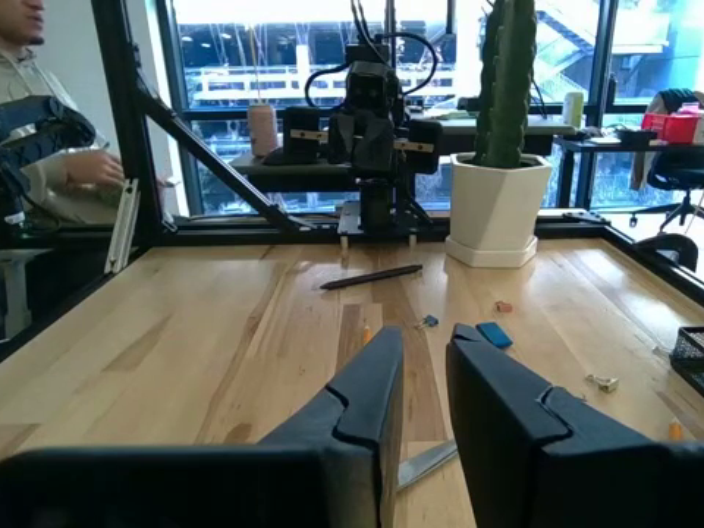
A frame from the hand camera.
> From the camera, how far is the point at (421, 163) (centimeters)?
58.3 centimeters.
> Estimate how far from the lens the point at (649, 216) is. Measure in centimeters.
330.9 centimeters.
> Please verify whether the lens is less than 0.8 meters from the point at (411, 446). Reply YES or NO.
YES.
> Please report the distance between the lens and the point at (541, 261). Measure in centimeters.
67.5 centimeters.
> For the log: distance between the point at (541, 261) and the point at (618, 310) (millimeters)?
162 millimeters.
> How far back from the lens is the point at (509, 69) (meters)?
0.582 meters.
